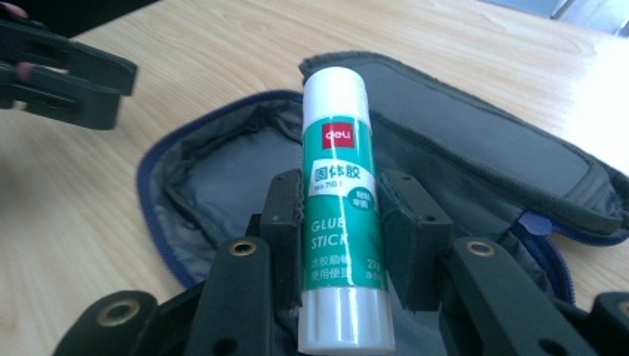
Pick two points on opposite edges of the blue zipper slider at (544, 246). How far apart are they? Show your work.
True span ≈ 3.7 cm
Edges: (523, 214), (573, 288)
Span in the image = sqrt((573 - 523)^2 + (288 - 214)^2) = 89 px
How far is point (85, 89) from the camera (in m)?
0.166
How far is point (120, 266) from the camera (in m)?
0.192
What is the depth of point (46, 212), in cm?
21.9
